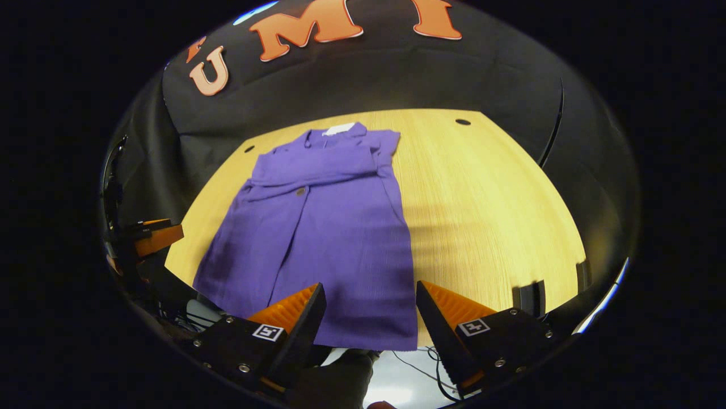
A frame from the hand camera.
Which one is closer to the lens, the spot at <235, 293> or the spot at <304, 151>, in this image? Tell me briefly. the spot at <235, 293>
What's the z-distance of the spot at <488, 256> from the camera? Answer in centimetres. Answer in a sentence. Its depth is about 20.2 centimetres.
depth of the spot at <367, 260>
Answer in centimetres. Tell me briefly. Estimated at 22.6 centimetres.
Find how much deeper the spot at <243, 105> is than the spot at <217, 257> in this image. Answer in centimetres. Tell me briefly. Around 26.9 centimetres, I think.
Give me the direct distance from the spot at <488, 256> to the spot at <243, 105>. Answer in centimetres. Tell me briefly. 93.9 centimetres or so.
